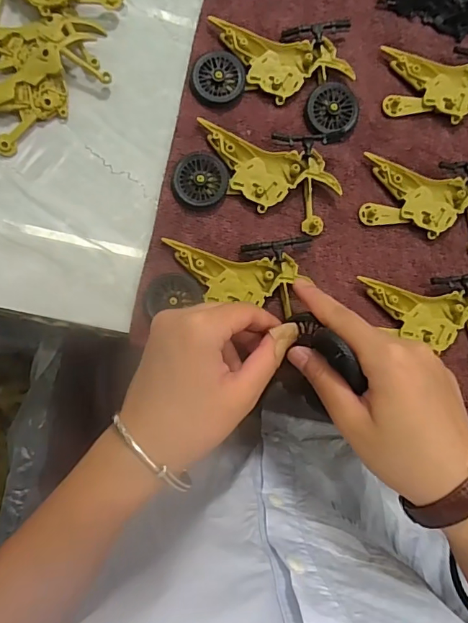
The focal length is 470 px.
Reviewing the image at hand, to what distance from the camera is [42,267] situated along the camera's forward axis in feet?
1.02

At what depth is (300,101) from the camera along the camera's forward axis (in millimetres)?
331

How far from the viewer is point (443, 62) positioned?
34.8 centimetres

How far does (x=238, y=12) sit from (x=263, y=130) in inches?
3.53

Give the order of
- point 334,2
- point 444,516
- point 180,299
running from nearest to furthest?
point 444,516
point 180,299
point 334,2

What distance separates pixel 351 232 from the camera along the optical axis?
0.33m

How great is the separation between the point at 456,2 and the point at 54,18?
0.28 metres

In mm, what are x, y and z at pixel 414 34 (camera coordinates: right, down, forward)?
(134, -206, 346)

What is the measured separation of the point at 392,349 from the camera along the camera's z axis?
24.5 cm

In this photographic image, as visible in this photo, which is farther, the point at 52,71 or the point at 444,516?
the point at 52,71

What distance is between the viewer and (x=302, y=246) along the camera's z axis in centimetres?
32.5

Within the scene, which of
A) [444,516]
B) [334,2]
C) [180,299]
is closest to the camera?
[444,516]

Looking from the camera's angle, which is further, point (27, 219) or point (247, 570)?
point (27, 219)

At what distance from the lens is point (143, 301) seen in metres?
0.31

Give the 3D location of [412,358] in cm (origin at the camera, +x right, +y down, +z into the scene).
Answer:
(9.4, 2.5, 24.5)

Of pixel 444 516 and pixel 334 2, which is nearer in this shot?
pixel 444 516

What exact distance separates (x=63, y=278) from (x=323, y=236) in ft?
0.60

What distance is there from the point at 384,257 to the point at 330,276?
43 mm

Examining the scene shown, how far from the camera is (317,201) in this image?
329mm

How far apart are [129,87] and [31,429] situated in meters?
0.29

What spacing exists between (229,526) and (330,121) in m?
0.28

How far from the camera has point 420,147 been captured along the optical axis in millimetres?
340

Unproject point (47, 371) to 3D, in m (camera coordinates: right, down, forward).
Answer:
(-0.161, 0.052, 0.403)
